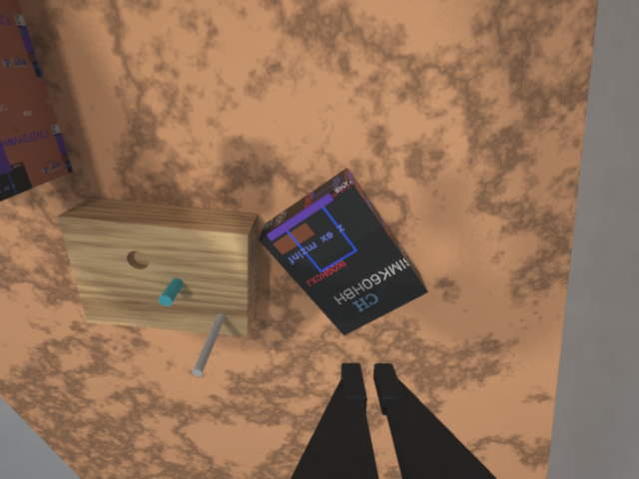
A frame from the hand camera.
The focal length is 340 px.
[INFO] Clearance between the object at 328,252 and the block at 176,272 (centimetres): 0.6
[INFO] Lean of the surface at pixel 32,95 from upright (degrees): 0
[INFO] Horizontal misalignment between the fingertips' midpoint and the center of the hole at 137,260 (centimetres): 15.8
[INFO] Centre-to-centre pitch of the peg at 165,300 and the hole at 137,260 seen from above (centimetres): 3.3
